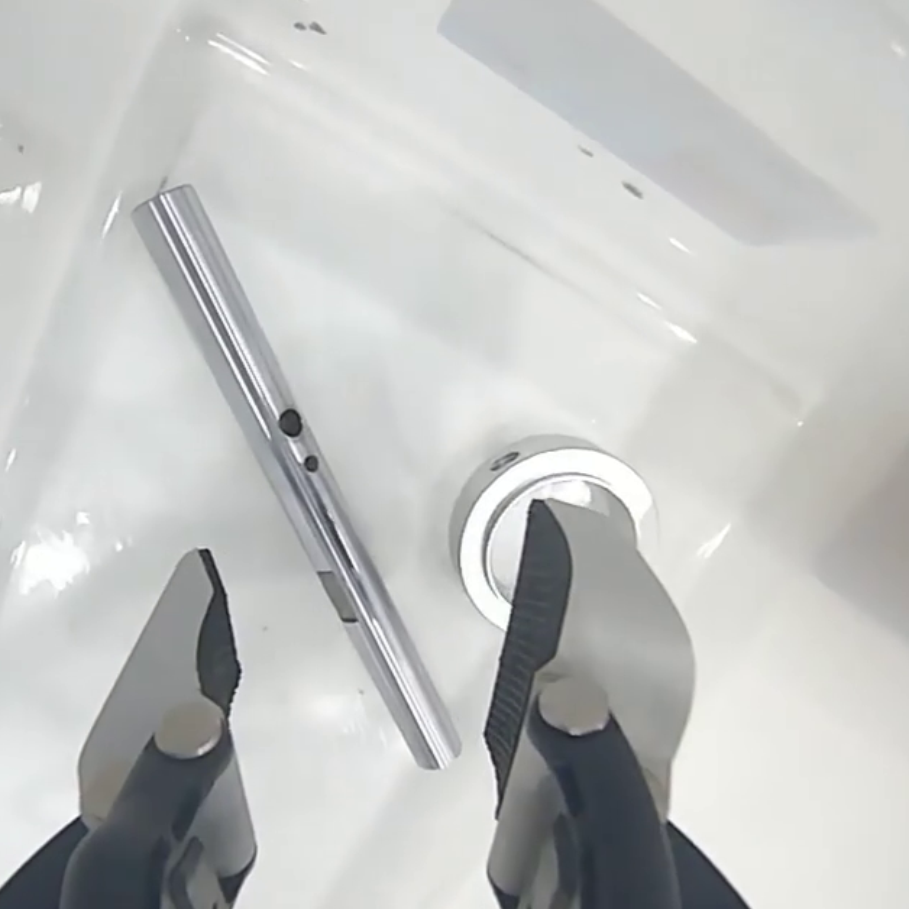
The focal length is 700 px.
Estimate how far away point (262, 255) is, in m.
0.151
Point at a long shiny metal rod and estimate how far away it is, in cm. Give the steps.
Pixel: (281, 456)
Edge pixels: (158, 193), (437, 769)
Size in pixels = √((437 − 158)² + (769 − 193)²) = 640 px
Physical size ≈ 16.6 cm
Distance from the camera = focal length × physical size ÷ size in pixels = 700 × 16.6 ÷ 640 = 18.2 cm
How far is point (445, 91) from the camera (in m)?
0.140
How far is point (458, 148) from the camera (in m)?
0.145
